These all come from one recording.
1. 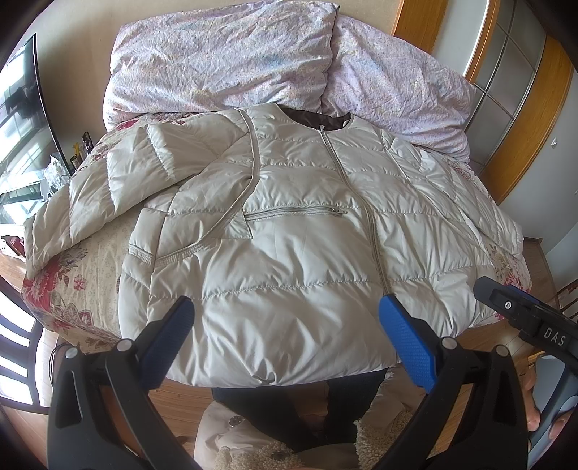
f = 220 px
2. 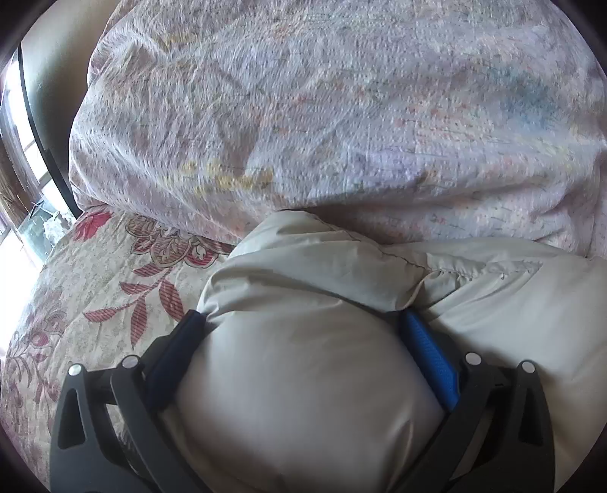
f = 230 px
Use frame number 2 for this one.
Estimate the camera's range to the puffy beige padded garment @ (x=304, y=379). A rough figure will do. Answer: Roughly 3 inches.
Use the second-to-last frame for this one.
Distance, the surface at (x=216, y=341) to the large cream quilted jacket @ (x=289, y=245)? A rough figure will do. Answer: Roughly 5 inches.
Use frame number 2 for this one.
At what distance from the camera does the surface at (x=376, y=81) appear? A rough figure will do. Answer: Roughly 4 inches.
